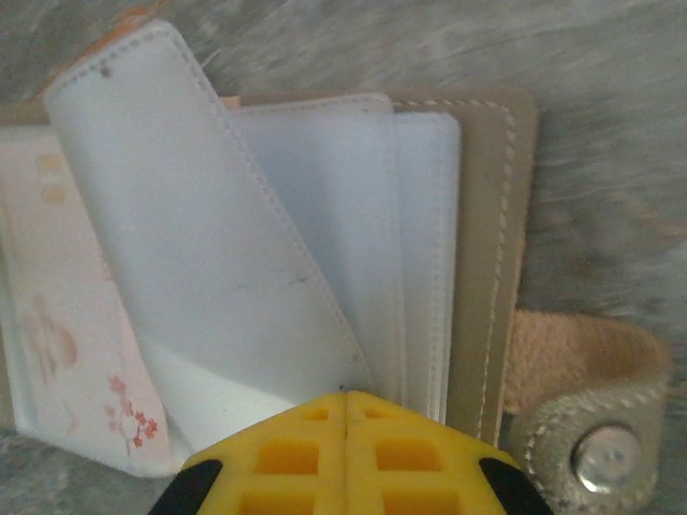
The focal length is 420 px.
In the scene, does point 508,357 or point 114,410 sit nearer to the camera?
point 508,357

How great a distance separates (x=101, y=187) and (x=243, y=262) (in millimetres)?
35

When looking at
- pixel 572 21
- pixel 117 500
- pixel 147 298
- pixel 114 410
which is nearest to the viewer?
pixel 572 21

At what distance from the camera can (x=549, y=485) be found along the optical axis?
7.6 centimetres

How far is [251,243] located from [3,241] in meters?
0.09

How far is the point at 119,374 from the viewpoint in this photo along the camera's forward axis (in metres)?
0.11

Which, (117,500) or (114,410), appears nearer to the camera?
(114,410)

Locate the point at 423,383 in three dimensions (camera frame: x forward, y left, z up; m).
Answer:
(0.087, -0.016, -0.027)

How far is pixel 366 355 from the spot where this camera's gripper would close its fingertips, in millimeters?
15

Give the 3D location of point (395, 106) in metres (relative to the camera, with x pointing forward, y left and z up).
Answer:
(0.081, -0.009, 0.028)

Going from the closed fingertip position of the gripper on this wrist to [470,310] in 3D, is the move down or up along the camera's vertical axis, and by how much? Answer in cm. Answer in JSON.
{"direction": "up", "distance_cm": 2.4}

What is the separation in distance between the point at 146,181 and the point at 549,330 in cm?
8.5

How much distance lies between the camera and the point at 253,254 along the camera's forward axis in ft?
0.28

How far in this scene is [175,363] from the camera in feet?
0.31

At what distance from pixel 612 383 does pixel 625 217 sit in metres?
0.03

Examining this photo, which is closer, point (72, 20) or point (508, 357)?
point (508, 357)

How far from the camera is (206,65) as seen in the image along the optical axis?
96 mm

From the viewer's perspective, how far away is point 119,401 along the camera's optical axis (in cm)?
11.1

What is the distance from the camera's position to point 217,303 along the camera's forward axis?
0.09 meters

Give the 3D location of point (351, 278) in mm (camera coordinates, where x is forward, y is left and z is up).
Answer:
(85, -1, -5)

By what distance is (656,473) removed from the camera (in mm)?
76

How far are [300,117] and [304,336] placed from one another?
0.04 metres

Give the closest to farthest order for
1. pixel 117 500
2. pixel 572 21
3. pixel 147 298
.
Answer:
pixel 572 21
pixel 147 298
pixel 117 500

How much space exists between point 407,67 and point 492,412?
0.07 m

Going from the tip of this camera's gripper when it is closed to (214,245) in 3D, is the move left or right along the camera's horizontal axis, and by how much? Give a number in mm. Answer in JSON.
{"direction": "left", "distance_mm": 28}

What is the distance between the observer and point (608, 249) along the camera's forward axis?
0.243 ft

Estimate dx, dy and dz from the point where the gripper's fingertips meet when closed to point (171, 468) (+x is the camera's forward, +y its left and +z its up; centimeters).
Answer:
(1.7, 4.7, -2.2)
